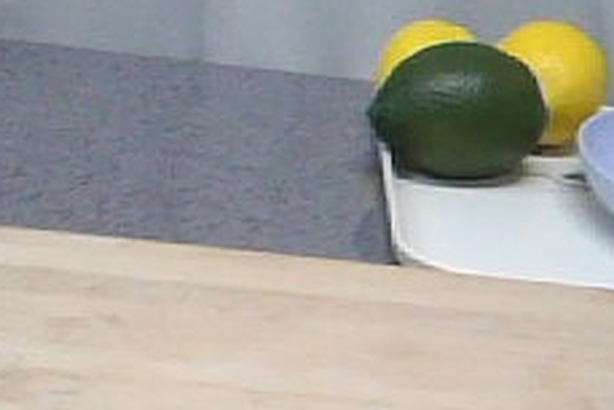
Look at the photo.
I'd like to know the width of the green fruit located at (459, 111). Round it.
9 centimetres
